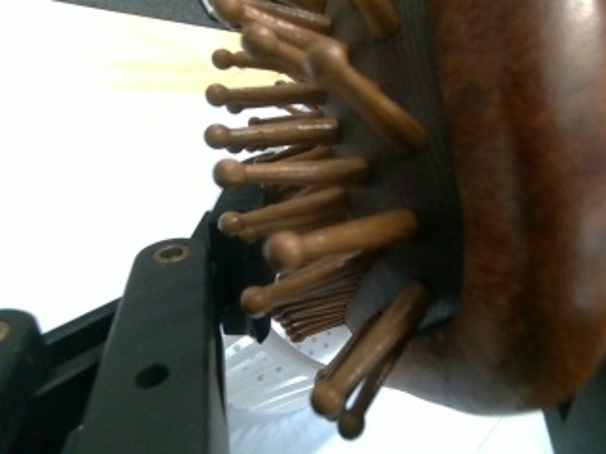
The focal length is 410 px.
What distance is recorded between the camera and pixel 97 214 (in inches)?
8.36

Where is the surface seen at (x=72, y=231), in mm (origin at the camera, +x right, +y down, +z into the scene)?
(-108, 2, 201)

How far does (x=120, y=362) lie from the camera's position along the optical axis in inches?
2.45

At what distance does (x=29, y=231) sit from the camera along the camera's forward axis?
19.2 centimetres

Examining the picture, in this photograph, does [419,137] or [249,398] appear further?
[249,398]

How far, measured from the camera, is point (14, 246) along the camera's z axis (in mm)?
186

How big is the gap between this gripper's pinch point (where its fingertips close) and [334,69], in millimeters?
49

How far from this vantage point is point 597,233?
4.4cm

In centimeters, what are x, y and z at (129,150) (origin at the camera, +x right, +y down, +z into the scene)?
(-9.8, -4.4, 24.2)

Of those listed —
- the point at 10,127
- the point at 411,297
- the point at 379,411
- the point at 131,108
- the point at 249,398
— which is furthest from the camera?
the point at 131,108

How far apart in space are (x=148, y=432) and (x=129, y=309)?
2.5cm

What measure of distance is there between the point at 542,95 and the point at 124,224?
209 mm

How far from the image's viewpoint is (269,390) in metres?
0.166

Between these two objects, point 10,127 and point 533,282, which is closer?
point 533,282

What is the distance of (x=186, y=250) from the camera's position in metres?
0.086

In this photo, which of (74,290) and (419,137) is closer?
(419,137)

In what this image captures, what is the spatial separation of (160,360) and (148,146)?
0.212 metres

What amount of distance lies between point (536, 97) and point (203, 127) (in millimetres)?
261

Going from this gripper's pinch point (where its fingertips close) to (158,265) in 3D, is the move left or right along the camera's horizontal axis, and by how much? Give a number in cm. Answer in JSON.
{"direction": "left", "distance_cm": 4.1}

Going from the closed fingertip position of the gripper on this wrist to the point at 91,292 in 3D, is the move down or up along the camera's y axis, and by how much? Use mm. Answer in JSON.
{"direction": "down", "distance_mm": 34}

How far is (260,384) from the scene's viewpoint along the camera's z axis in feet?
0.531

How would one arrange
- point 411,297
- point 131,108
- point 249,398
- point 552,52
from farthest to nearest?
point 131,108 → point 249,398 → point 411,297 → point 552,52

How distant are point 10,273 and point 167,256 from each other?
13.2cm

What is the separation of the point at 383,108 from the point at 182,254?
0.049m

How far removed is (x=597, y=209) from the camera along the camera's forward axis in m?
0.044

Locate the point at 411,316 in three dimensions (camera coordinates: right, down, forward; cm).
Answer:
(1.8, 1.5, 6.7)

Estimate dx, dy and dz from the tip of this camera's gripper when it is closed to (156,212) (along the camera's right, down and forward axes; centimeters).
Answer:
(-9.2, -0.3, 12.3)
